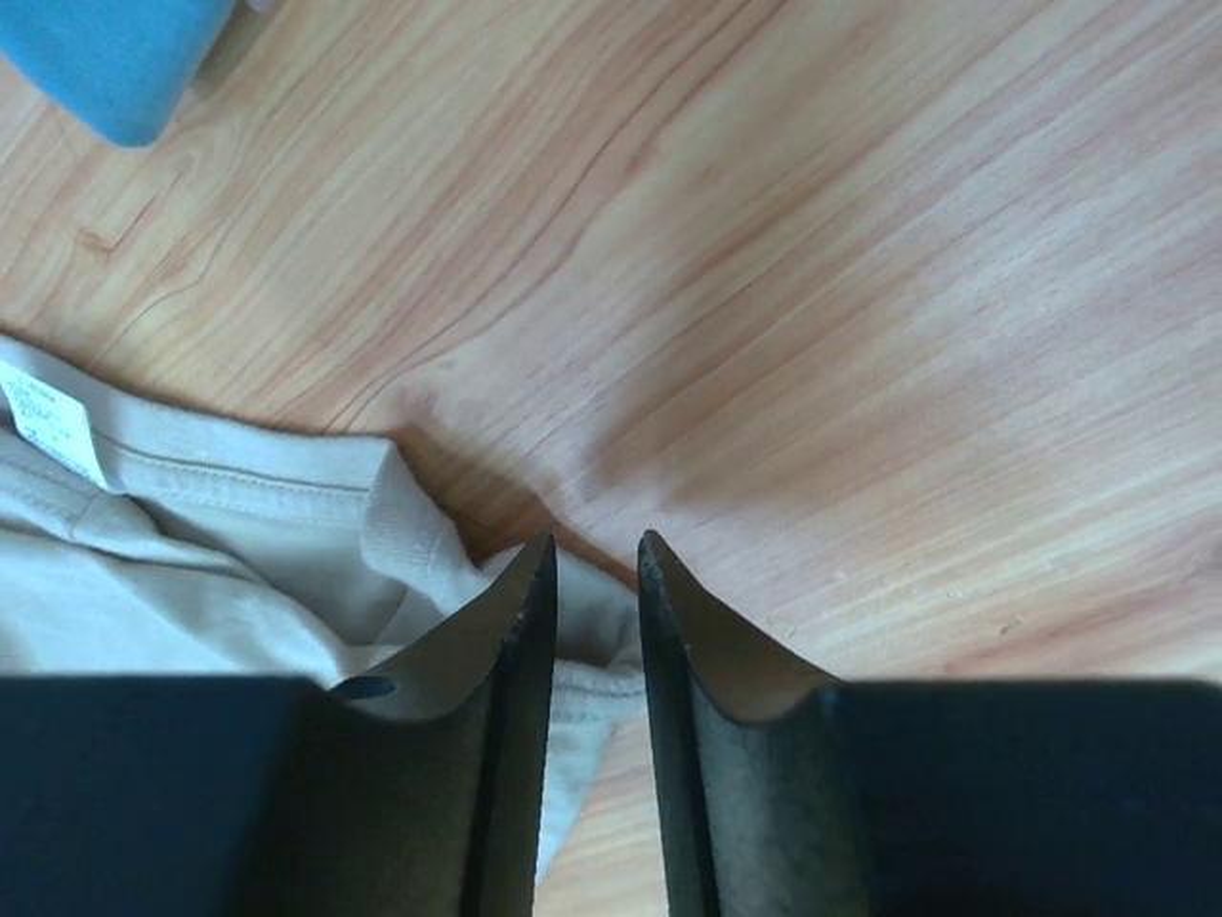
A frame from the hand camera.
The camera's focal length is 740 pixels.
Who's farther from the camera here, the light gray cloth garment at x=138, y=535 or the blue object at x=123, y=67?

the light gray cloth garment

